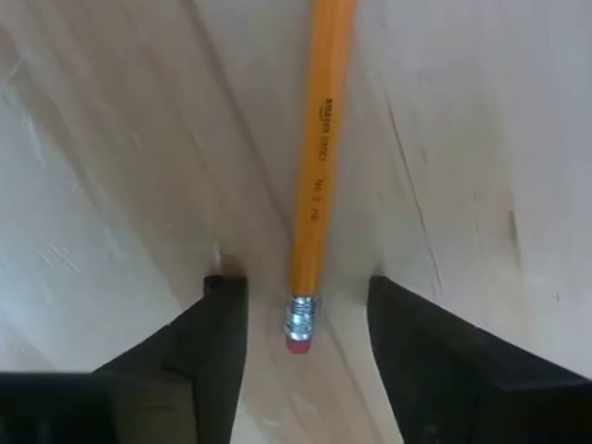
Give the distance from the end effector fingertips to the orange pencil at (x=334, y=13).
I estimate 0.068 metres.
